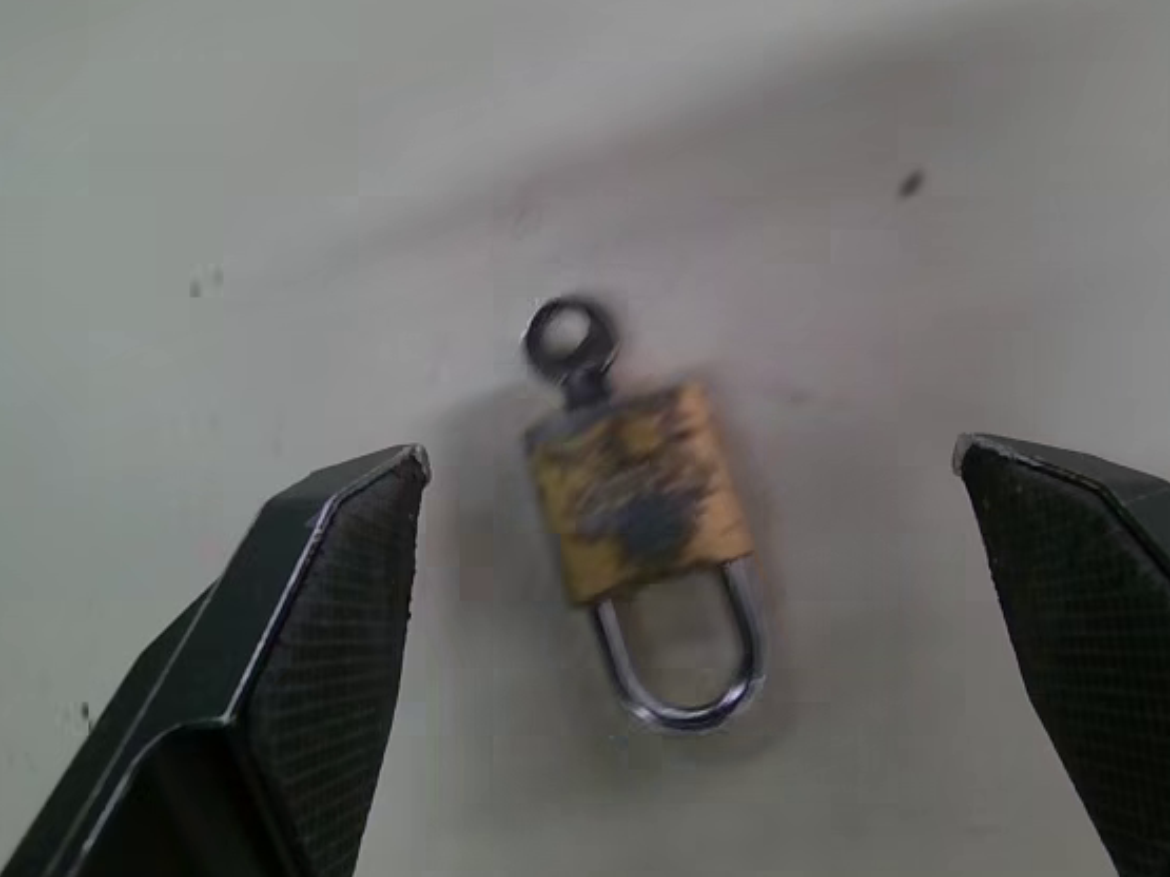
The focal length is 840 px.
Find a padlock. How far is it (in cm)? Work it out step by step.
Position in the image: (631, 475)
Opposite edges: (580, 298), (706, 729)
Apparent span = sqrt((706 - 580)**2 + (729 - 298)**2) = 449 px
Real span ~ 5.9 cm
Depth = focal length * real span / apparent span = 840 * 5.9 / 449 = 11.0 cm
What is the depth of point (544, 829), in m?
0.091
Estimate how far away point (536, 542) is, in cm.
10.7
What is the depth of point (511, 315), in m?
0.118
